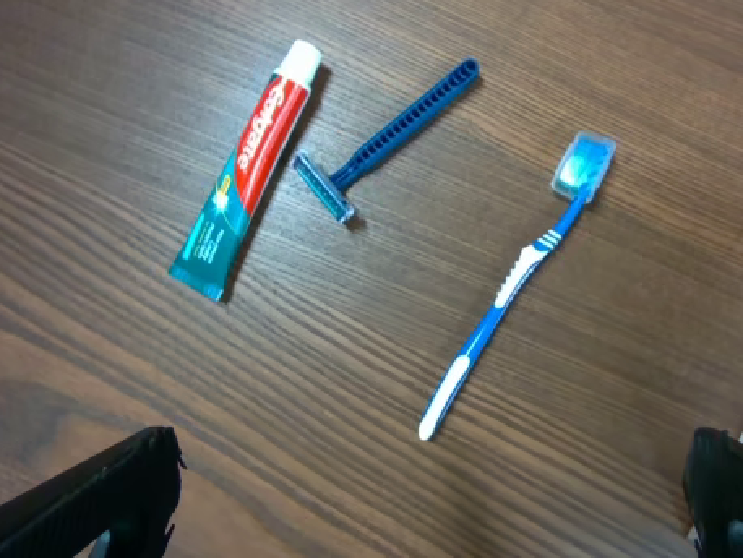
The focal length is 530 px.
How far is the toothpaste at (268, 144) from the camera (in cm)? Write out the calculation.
True size ≈ 14.4 cm
Edge pixels: (193, 287), (318, 51)
Size in the image = √((318 - 193)² + (287 - 51)²) = 267 px
Distance = focal length · true size / size in the image = 530 · 14.4 / 267 = 28.6 cm
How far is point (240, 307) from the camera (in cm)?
28.7
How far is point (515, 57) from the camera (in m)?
0.296
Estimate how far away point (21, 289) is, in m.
0.289
